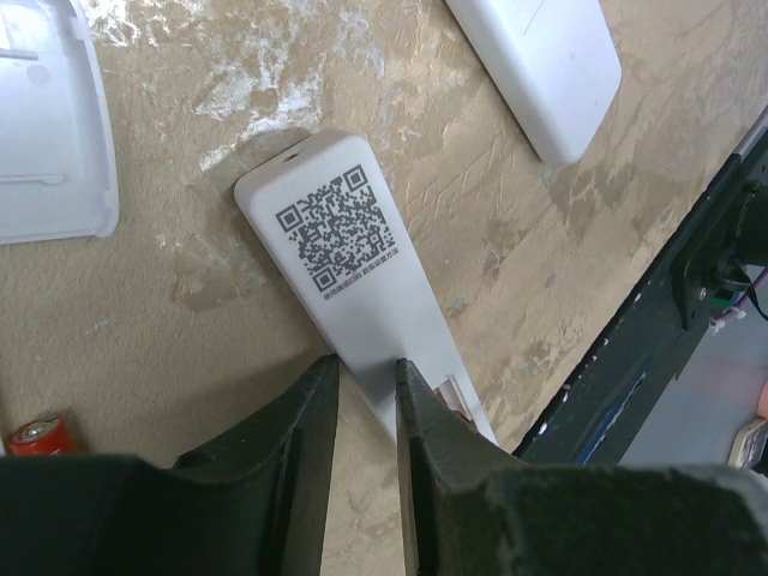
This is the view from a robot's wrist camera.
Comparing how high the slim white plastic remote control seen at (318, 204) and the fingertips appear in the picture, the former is higher.
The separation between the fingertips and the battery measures 83mm.
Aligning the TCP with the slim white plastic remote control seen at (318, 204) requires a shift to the left.
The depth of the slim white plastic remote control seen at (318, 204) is 118mm.
